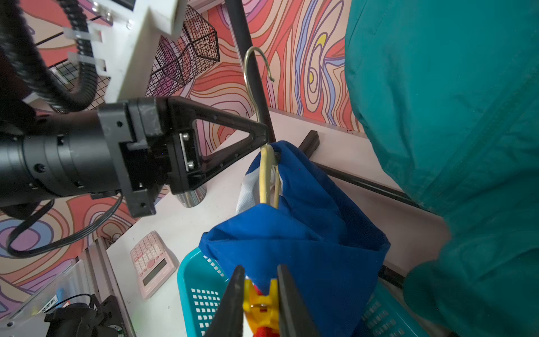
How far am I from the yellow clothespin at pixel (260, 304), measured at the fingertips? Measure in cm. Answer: 1.4 cm in a straight line.
